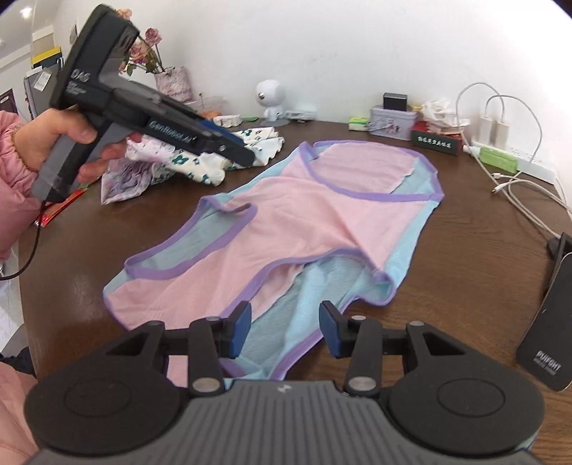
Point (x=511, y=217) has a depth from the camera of 0.274 m.
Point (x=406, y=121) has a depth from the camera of 0.489 m.
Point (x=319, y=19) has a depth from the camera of 0.496 m.
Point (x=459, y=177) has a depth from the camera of 0.367 m.
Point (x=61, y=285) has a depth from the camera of 0.277 m.
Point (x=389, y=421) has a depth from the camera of 0.044 m.
